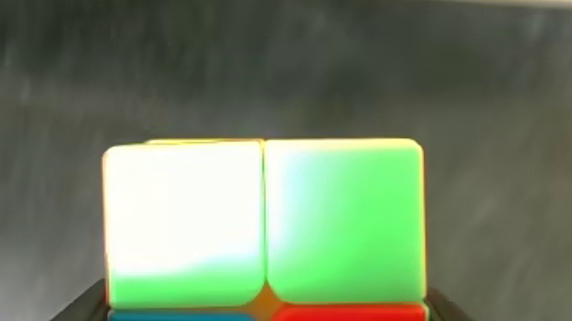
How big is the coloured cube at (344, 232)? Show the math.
Actual size ≈ 2.5 cm
Opposite edges: (344, 140), (344, 302)
Size in pixels = 302 − 140 = 162 px
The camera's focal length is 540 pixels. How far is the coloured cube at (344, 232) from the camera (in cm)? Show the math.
Distance from the camera = focal length × actual size ÷ size in pixels = 540 × 2.5 ÷ 162 = 8.3 cm
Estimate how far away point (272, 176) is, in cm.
8.3
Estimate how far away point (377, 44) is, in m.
0.292
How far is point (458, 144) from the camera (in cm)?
28.3
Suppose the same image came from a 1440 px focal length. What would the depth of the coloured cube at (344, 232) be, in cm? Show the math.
Distance from the camera = focal length × actual size ÷ size in pixels = 1440 × 2.5 ÷ 162 = 22.2 cm
